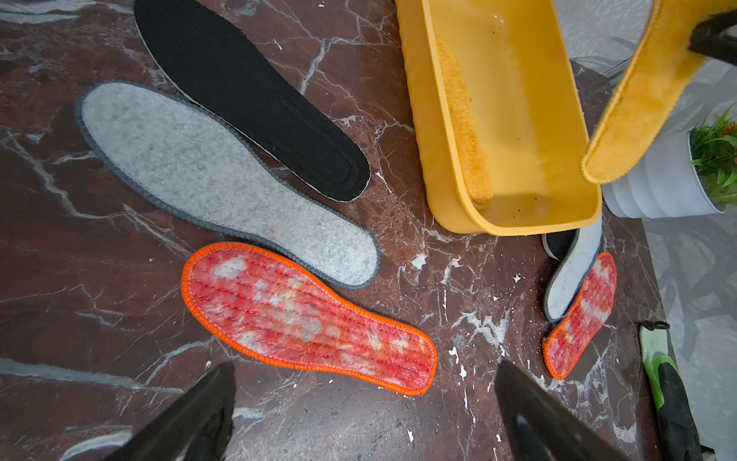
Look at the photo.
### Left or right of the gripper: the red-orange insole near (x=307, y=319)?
left

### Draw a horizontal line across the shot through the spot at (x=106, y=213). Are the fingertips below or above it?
below

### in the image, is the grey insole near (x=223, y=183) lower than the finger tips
no

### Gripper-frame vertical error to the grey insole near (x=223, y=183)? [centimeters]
2.3 up

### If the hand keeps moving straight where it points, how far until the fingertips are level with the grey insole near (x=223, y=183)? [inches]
5.6

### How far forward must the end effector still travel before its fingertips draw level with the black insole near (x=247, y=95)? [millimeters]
195

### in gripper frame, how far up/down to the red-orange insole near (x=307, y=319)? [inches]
3.0 down

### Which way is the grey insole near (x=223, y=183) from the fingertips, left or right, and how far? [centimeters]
11.8 left

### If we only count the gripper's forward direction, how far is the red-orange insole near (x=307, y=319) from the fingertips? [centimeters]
10.2

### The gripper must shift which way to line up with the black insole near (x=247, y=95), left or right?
left

